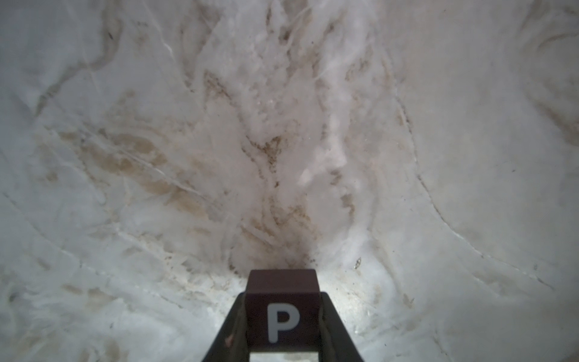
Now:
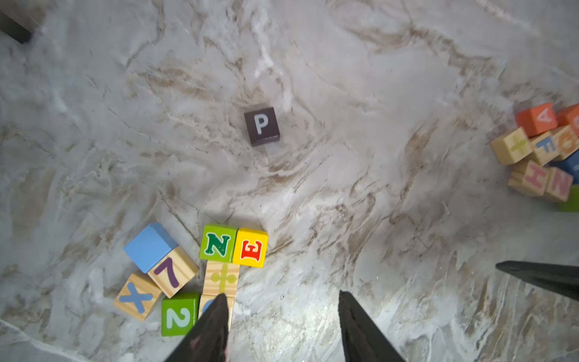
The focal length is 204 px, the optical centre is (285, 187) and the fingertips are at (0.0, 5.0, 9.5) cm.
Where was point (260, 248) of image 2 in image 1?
out of view
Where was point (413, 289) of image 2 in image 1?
out of view
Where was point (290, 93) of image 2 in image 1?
[363, 230]
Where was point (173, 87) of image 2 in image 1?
[130, 174]
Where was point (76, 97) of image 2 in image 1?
out of view
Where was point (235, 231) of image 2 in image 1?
out of view
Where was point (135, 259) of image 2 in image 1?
out of view
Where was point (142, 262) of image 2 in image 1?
out of view
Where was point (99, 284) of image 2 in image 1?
out of view
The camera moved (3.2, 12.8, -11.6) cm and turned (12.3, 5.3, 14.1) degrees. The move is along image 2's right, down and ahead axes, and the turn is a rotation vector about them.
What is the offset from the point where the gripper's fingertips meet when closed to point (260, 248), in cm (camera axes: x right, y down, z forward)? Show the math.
Match in image 1: out of view, so can't triangulate
Estimated depth ≈ 18.7 cm
Right of the camera ≈ -2.4 cm
Down from the camera ≈ 5.2 cm
From the fingertips = (right, down, depth) - fingertips = (-2.4, 5.2, 18.7) - (0.0, 5.0, 9.5) = (-2.4, 0.2, 9.2) cm
If I closed now, would that point be between the fingertips? no
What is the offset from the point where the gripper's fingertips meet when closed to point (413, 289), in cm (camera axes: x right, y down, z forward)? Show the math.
Match in image 1: out of view, so can't triangulate
Estimated depth ≈ 22.2 cm
Right of the camera ≈ 13.9 cm
Down from the camera ≈ 10.3 cm
From the fingertips = (right, down, depth) - fingertips = (13.9, 10.3, 22.2) - (0.0, 5.0, 9.5) = (13.9, 5.3, 12.7) cm
If I closed now, would that point be between the fingertips? no
